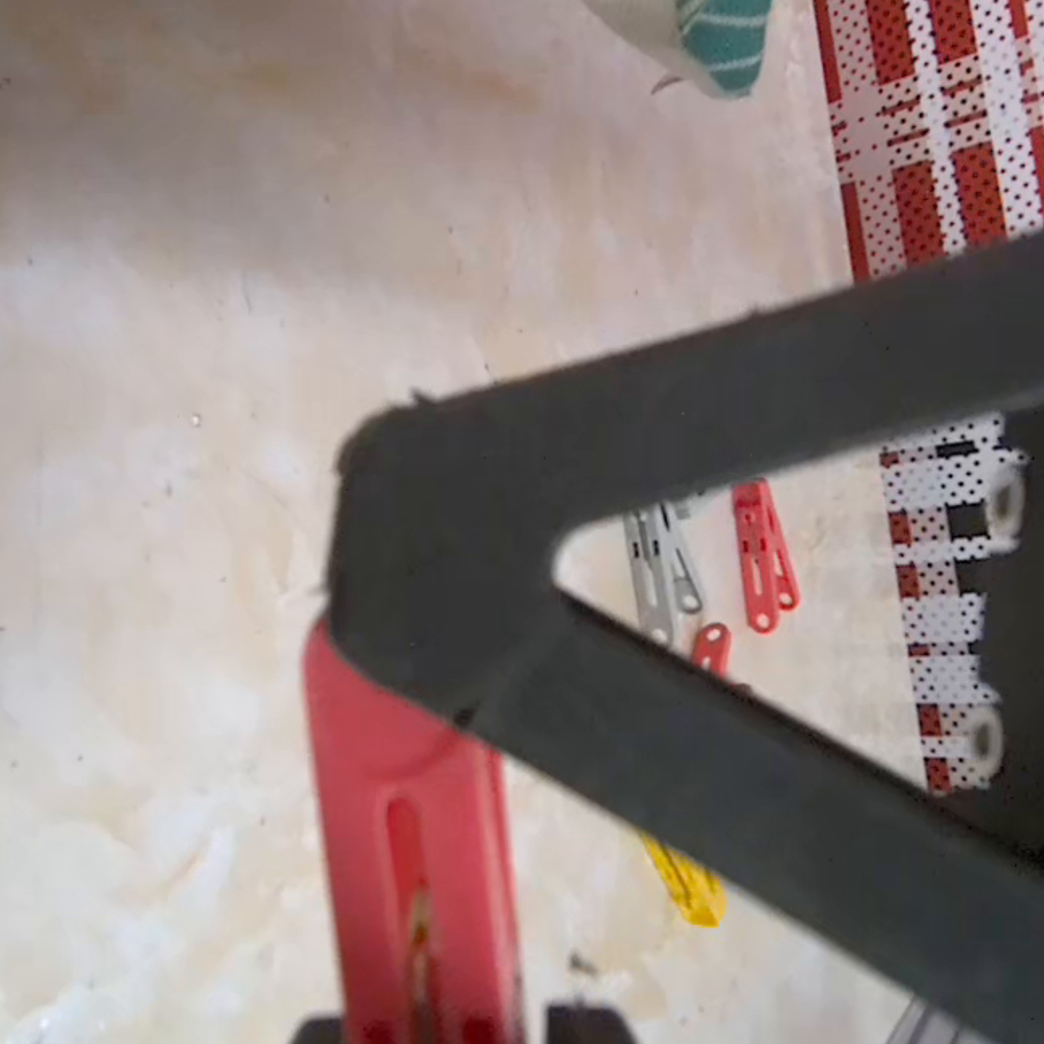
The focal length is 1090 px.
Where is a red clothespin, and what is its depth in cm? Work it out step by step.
Pixel: (418, 836)
Endpoints: (343, 1014), (520, 993)
Apparent size = sqrt((520 - 343)^2 + (1014 - 993)^2) = 178 px
Real size: about 1.3 cm
Depth = focal length * real size / apparent size = 1090 * 1.3 / 178 = 8.0 cm
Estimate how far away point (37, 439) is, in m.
0.196
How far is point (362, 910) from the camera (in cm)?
8.0
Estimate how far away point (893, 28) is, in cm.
64.8
